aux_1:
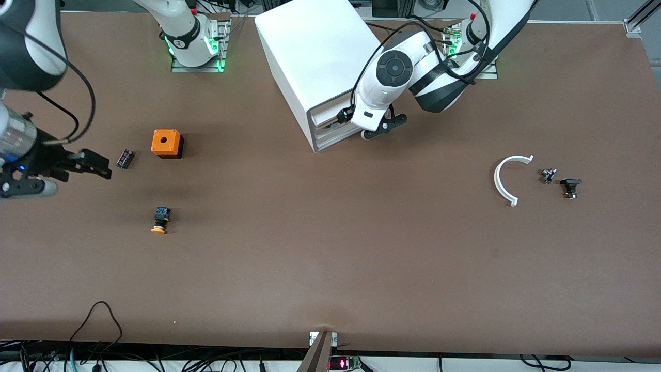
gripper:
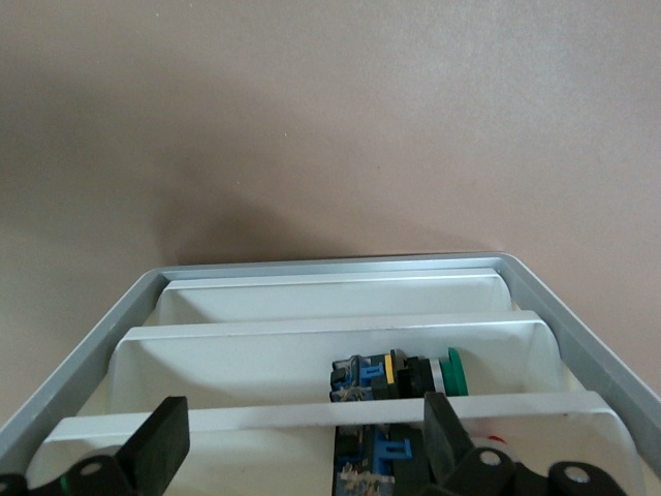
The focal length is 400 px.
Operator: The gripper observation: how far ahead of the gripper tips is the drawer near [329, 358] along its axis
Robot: 79 millimetres.
